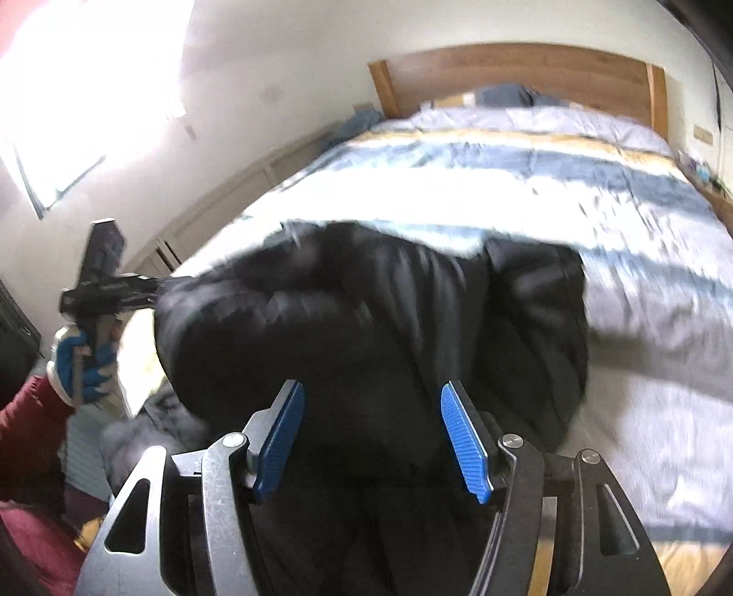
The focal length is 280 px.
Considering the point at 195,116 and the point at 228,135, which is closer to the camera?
the point at 195,116

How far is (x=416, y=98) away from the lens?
1373 mm

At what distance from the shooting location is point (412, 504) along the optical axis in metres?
0.178

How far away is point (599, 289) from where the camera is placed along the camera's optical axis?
30.1cm

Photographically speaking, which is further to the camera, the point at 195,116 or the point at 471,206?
the point at 195,116

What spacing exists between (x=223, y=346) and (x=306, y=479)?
11.9 centimetres

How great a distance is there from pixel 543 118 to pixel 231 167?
1.633 m

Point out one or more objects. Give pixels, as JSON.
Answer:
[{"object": "bright window", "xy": [68, 92]}]

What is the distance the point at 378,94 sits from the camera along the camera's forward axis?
4.759 feet

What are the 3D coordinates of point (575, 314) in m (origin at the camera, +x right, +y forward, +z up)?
(0.198, 0.226, -0.002)

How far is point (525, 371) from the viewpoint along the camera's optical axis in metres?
0.198

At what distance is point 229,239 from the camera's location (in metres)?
0.804

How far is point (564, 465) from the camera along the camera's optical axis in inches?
2.42

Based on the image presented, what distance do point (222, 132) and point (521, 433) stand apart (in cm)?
176.7

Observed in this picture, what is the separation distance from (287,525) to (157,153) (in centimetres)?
158.5

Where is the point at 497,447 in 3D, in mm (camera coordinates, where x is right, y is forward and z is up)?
(36, 70, -40)

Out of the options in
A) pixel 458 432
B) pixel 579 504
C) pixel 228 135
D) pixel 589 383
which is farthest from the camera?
pixel 228 135

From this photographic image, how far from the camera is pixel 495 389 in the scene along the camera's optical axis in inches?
7.70
